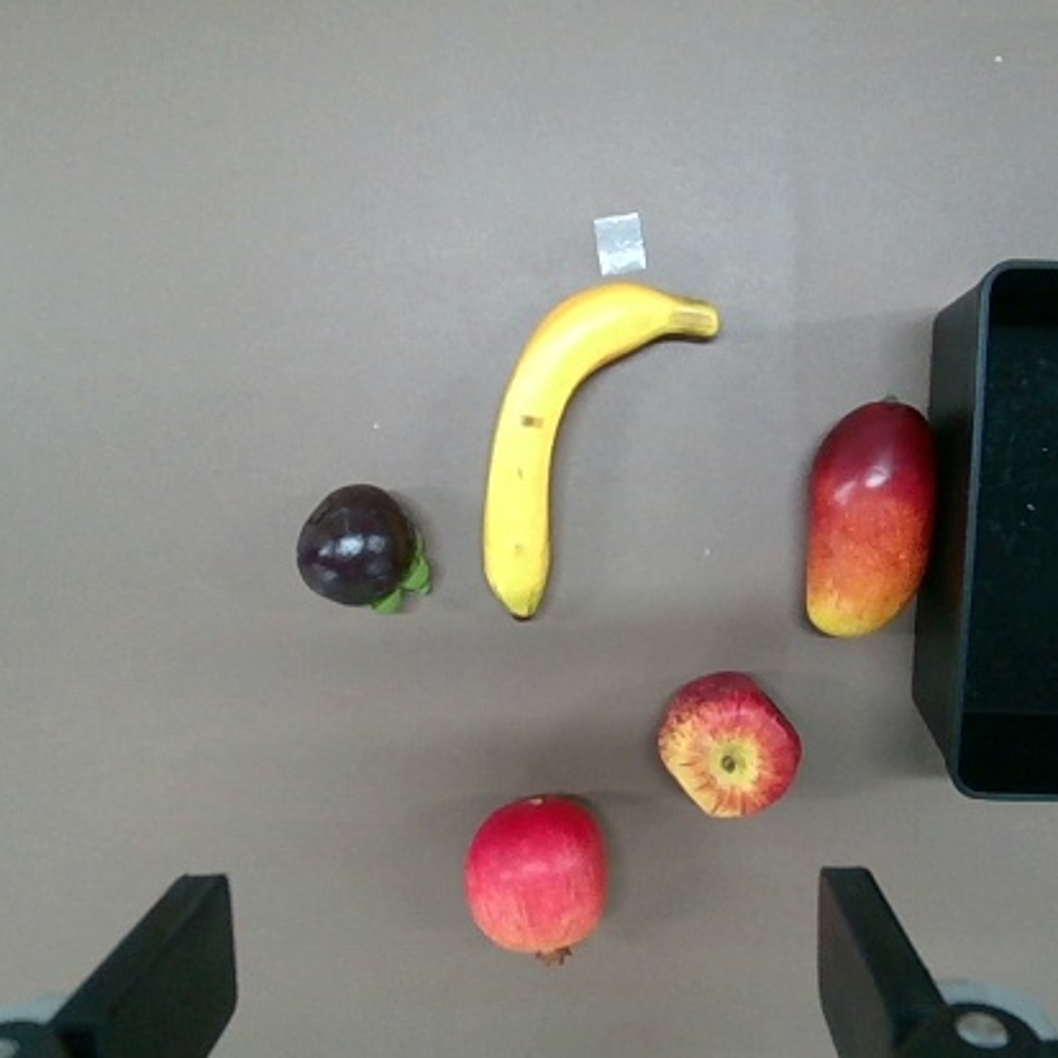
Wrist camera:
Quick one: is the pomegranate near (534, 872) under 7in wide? yes
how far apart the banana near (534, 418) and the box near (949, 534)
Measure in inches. 8.1
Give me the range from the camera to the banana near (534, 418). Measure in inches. 19.5
